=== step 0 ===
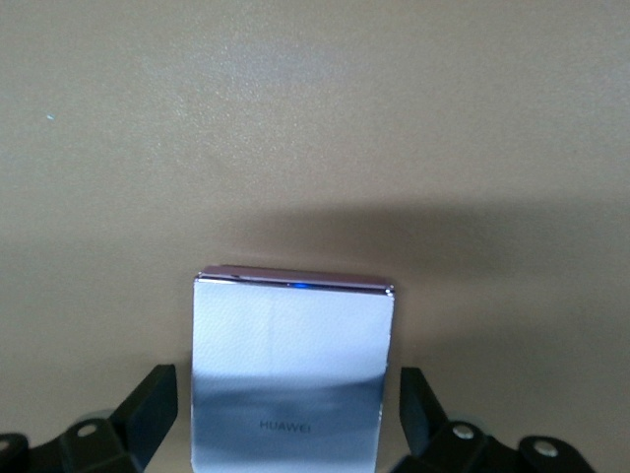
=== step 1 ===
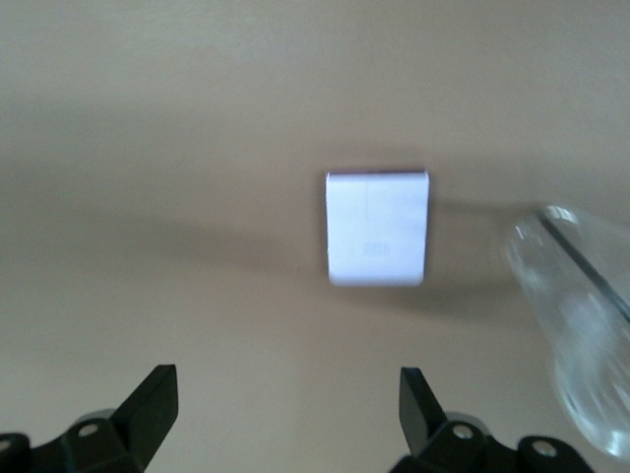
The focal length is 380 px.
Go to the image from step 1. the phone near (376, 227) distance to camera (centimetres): 29
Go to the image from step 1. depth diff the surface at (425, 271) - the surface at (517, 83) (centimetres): 6
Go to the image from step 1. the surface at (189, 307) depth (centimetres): 36
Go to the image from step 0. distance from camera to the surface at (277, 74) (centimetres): 14
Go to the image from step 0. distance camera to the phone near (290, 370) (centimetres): 14
